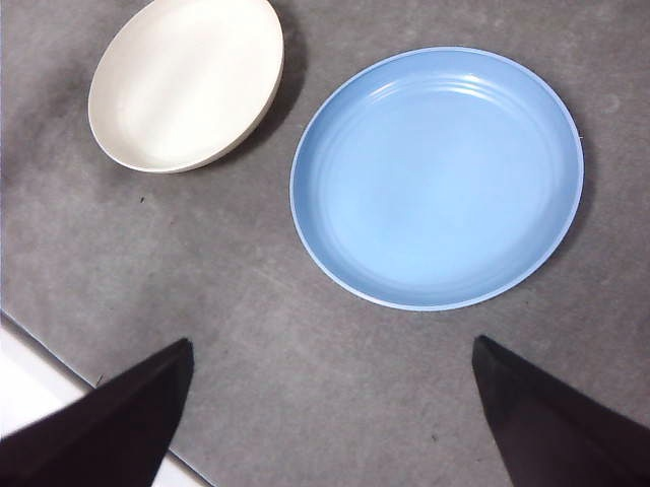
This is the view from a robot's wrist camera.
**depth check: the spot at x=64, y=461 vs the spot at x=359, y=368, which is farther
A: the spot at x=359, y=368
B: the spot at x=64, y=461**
A

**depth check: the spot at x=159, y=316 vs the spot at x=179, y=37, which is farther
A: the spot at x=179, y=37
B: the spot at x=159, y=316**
A

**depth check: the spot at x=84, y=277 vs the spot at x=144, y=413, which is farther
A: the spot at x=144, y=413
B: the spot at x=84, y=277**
B

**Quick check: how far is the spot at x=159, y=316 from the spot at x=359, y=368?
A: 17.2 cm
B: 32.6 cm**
A

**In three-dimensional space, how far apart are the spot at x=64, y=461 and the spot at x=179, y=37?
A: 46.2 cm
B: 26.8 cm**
A

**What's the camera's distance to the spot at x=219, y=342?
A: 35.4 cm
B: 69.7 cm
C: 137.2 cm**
A

